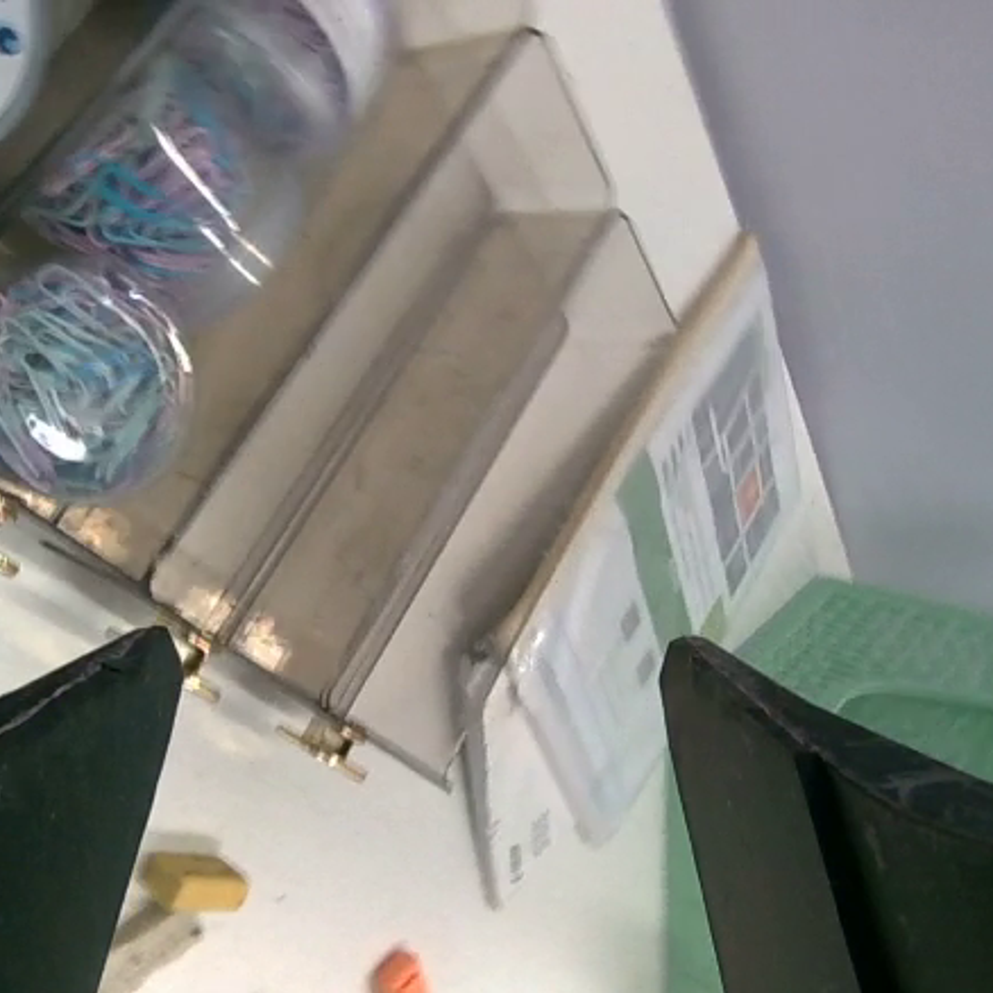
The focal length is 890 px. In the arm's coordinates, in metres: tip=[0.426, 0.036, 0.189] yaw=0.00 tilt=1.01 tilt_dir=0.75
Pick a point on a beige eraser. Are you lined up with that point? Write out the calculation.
Beige eraser: pixel (184, 883)
Where the gripper would land if it went straight down: (35, 524)
Gap right in the picture ≈ 0.042 m
Gap up in the picture ≈ -0.141 m
Picture right, in the arm's axes = (cos(yaw), sin(yaw)) = (cos(0.00), sin(0.00)) = (1.000, 0.000)
Picture up, in the arm's axes = (-sin(yaw), cos(yaw)) = (0.000, 1.000)
Move = gap right × picture right + gap up × picture up = 0.042 × (1.000, 0.000) + (-0.141) × (0.000, 1.000) = (0.042, -0.141) m
New position = tip + move = (0.426, 0.036) + (0.042, -0.141) = (0.468, -0.105) m
Distance to move = √(0.042² + (-0.141)²) = 0.147 m
Lined up (within 0.02 m)? 0.147 ≥ 0.02, so no
